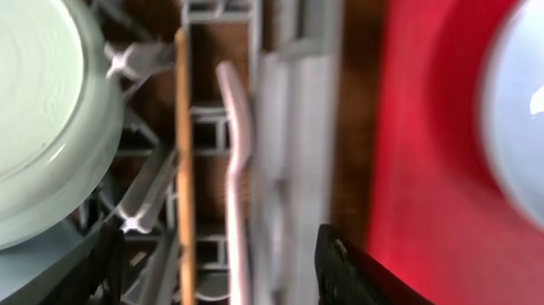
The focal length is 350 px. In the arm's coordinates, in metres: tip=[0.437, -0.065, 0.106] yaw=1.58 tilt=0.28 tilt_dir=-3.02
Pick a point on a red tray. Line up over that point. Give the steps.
Red tray: at (453, 240)
Going straight down, the gripper lands at: (225, 148)
Offset right in the image ≈ 0.143 m
Offset up in the image ≈ -0.061 m
Image right, in the arm's axes = (cos(yaw), sin(yaw)) = (cos(1.58), sin(1.58)) = (-0.009, 1.000)
Image up, in the arm's axes = (-sin(yaw), cos(yaw)) = (-1.000, -0.009)
Move = offset right · image right + offset up · image up = 0.143 · (-0.009, 1.000) + (-0.061) · (-1.000, -0.009) = (0.060, 0.144) m
New position = tip + move = (0.437, -0.065) + (0.060, 0.144) = (0.497, 0.079) m
Distance to move = √(0.060² + 0.144²) = 0.156 m
Lined up before moving (within 0.02 m)? 0.156 ≥ 0.02, so no
